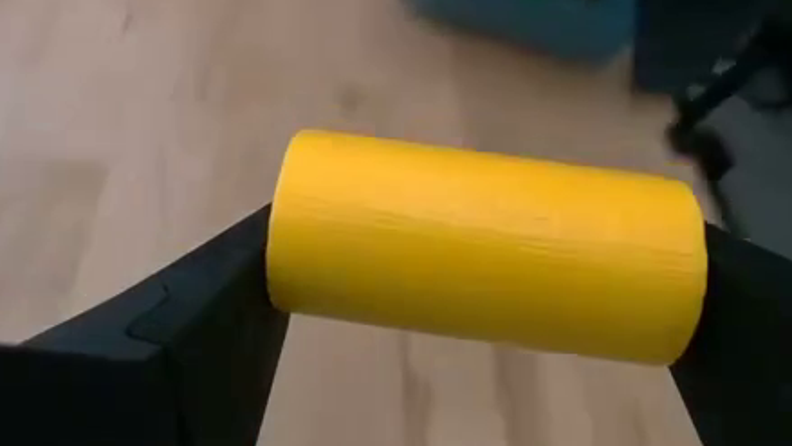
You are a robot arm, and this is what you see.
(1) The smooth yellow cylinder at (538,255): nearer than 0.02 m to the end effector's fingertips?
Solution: no
